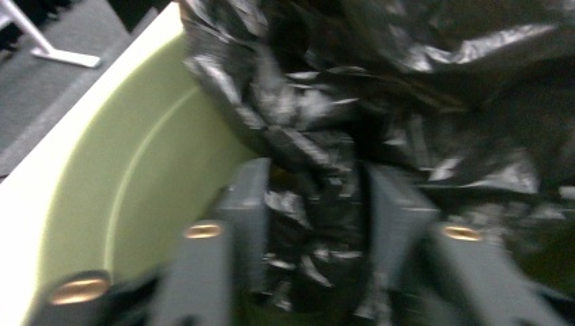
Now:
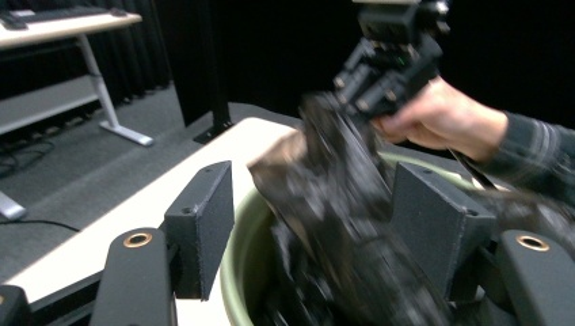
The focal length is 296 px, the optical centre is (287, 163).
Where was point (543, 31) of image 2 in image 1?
out of view
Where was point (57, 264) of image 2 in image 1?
out of view
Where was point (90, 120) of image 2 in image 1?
[18, 50]
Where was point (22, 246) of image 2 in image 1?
hidden
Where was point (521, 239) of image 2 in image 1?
on the gripper
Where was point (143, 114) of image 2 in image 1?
[78, 30]
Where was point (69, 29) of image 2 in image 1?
out of view
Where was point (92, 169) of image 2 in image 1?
[45, 107]
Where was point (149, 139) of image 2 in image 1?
[96, 58]
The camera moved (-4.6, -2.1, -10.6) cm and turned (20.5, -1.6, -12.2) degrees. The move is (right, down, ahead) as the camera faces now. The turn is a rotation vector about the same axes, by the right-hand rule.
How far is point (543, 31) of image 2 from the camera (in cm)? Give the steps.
Match in image 1: out of view, so can't triangulate
Estimated depth ≈ 91.8 cm
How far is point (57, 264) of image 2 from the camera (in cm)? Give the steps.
Match in image 1: out of view, so can't triangulate
Estimated depth ≈ 40.8 cm
